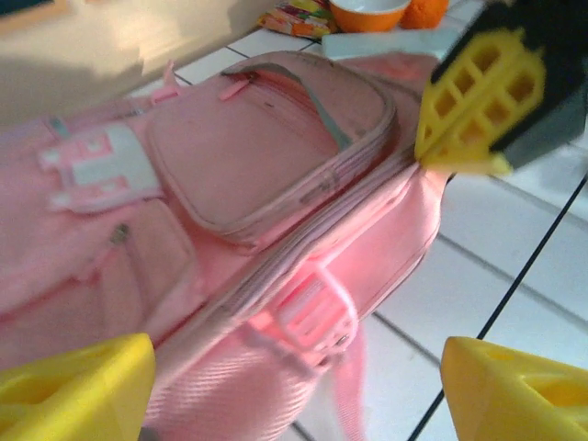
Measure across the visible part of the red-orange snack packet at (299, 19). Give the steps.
Real size ≈ 11.9 cm
Opposite edges: (259, 19), (333, 19)
Apparent size = 333 − 259 = 74 px
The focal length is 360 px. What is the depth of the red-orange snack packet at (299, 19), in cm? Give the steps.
Depth = focal length × real size ÷ apparent size = 360 × 11.9 ÷ 74 = 57.9 cm
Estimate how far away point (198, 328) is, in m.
0.161
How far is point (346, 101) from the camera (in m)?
0.235
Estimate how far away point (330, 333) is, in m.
0.160
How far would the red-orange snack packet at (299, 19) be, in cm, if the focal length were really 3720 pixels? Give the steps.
Depth = focal length × real size ÷ apparent size = 3720 × 11.9 ÷ 74 = 598.2 cm
